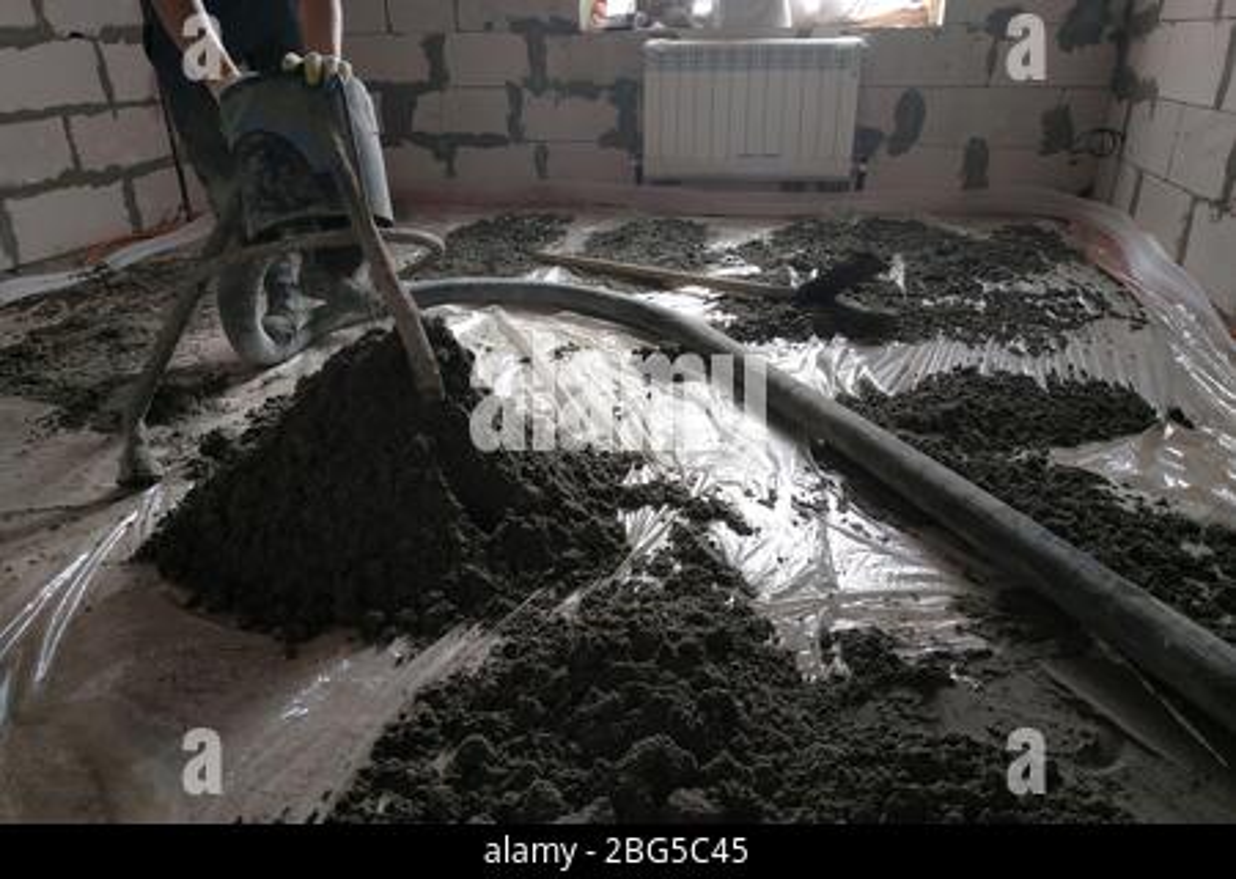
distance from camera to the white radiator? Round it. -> About 492 cm
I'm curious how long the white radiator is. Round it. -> About 94 cm
